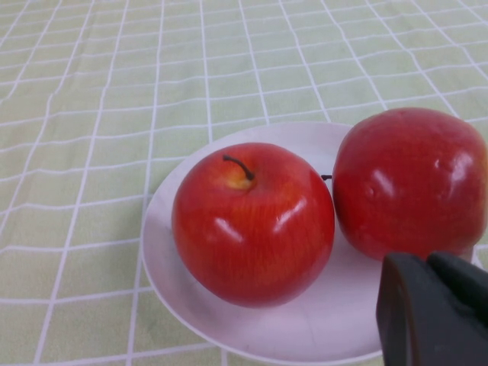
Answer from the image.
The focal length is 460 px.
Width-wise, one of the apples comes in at 7.8 cm.
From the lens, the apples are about 19.9 cm away.
